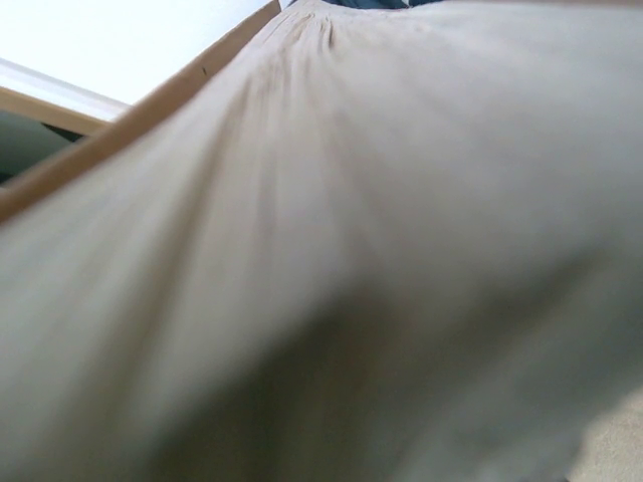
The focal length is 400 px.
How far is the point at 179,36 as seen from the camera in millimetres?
610

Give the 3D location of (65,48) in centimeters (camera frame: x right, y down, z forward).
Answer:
(-38.7, -29.0, 59.9)

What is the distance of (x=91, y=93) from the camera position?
0.687m

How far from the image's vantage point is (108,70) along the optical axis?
2.124 feet

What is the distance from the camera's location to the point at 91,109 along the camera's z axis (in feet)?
2.370

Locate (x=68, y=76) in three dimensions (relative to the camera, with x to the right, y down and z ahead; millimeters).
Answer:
(-412, -266, 645)

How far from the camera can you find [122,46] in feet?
2.002

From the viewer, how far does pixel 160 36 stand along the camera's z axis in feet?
1.987

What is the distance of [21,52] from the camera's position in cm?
59.4

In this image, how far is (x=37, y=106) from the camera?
2.253 ft

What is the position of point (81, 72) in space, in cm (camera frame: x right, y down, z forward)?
(-38.9, -27.2, 64.3)

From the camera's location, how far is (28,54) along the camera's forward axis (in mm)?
597
